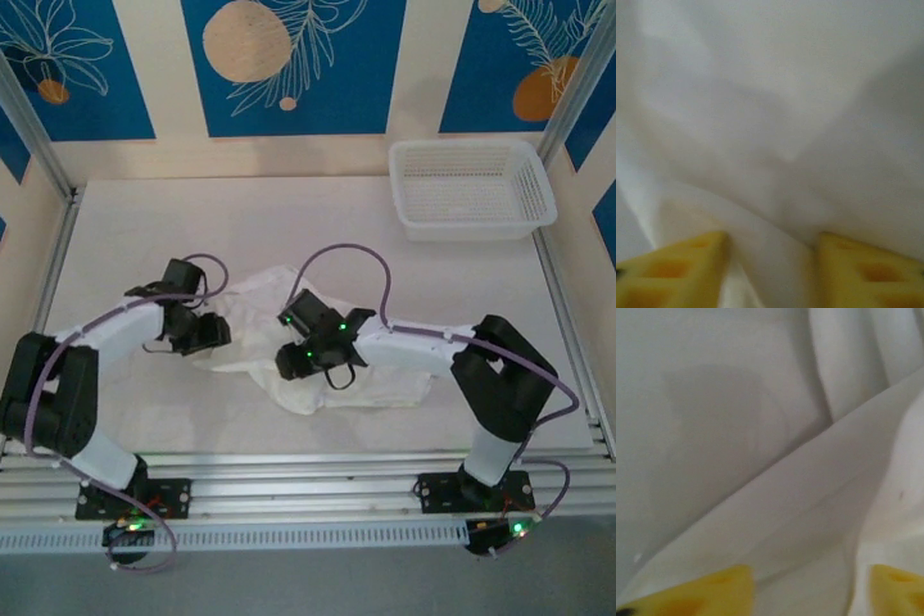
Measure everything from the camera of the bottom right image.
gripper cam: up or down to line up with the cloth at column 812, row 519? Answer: up
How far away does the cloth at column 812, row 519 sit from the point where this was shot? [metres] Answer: 0.106
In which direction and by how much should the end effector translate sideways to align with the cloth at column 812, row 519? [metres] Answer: 0.001 right
